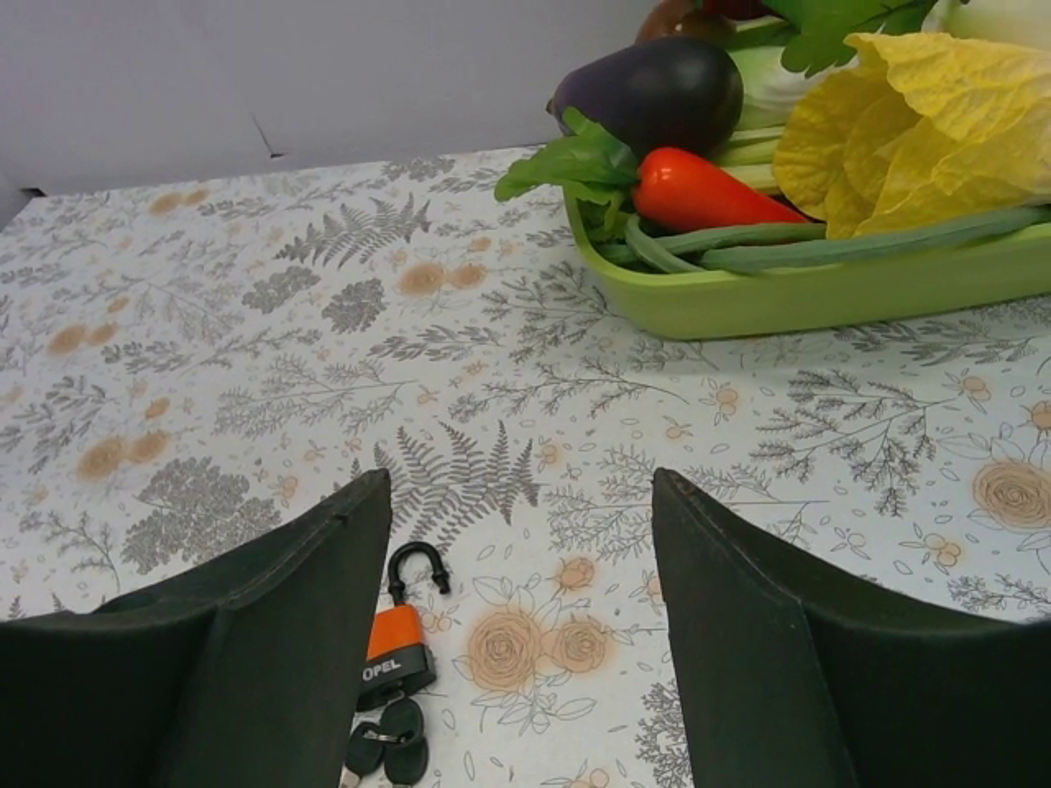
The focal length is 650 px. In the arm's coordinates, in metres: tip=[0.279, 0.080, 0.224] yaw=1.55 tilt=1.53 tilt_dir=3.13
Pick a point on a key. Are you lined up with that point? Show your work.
Key: pixel (406, 759)
Going straight down, the gripper lands at: (625, 701)
Offset right in the picture ≈ -0.110 m
Offset up in the picture ≈ -0.024 m
Picture right, in the arm's axes = (cos(yaw), sin(yaw)) = (cos(1.55), sin(1.55)) = (0.021, 1.000)
Picture up, in the arm's axes = (-sin(yaw), cos(yaw)) = (-1.000, 0.021)
Move = offset right · picture right + offset up · picture up = -0.110 · (0.021, 1.000) + (-0.024) · (-1.000, 0.021) = (0.022, -0.111) m
New position = tip + move = (0.279, 0.080) + (0.022, -0.111) = (0.301, -0.031) m
Length of the move = √(0.022² + (-0.111)²) = 0.113 m
Lined up (within 0.02 m)? 0.113 ≥ 0.02, so no
